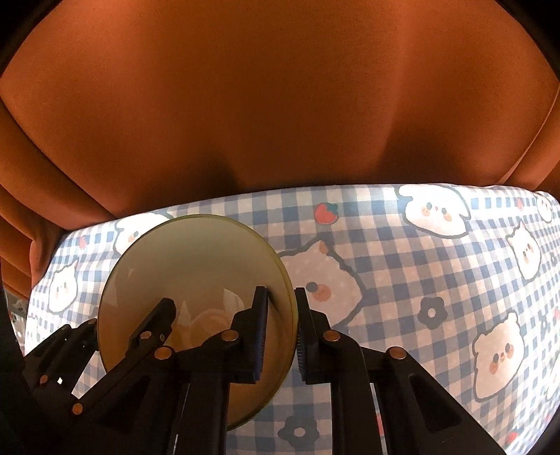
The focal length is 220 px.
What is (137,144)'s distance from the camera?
0.481 ft

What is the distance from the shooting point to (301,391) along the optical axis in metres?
0.12

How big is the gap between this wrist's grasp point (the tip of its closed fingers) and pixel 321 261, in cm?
6.0

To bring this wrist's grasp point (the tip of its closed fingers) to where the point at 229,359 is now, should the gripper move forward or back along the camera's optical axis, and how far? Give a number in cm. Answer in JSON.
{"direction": "back", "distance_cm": 6.3}

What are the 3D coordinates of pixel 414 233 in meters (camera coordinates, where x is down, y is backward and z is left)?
(-0.007, -0.177, -0.130)

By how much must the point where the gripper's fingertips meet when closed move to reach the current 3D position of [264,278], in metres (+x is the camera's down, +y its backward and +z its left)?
(-0.016, 0.019, 0.009)

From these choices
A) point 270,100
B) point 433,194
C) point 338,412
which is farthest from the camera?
point 433,194

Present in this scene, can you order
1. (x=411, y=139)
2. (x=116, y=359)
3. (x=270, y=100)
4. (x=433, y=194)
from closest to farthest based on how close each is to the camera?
(x=116, y=359), (x=270, y=100), (x=411, y=139), (x=433, y=194)

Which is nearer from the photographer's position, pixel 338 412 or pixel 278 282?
pixel 338 412

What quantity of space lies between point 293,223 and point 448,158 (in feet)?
0.62

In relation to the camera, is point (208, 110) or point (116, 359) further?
point (208, 110)

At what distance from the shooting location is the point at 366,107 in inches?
5.26

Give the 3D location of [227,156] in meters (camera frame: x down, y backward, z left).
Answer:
(-0.074, -0.178, 0.045)

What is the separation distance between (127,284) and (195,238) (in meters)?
0.06

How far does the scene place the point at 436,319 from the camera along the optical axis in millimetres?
134

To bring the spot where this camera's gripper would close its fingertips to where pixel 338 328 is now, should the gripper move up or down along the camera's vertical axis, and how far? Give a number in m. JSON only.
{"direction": "down", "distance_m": 0.029}

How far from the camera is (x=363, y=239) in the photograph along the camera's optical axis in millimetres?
180

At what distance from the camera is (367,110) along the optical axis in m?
0.14

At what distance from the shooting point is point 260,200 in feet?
0.68

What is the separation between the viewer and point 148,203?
0.22 m

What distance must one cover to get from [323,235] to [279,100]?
0.12m

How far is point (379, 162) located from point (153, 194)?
0.795ft

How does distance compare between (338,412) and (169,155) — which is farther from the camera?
(169,155)

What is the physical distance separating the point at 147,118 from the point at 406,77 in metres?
0.20

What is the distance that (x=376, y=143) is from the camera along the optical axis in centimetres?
16.6

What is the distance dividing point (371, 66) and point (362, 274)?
160mm

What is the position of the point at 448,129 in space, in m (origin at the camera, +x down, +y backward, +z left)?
(-0.105, -0.136, -0.161)
